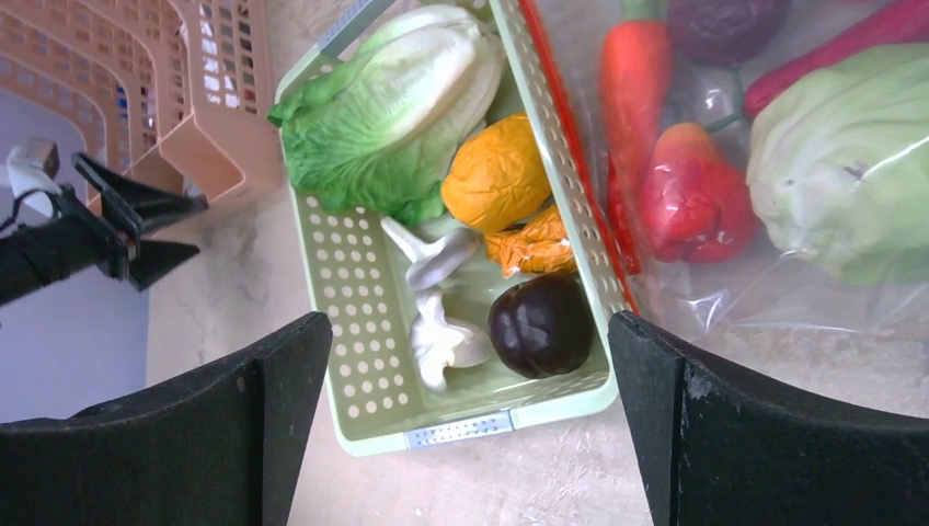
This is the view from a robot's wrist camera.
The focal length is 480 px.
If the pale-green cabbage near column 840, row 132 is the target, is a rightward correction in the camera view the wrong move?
No.
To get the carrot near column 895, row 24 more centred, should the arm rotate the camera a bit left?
No.
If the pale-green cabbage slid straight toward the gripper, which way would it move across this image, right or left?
Left.
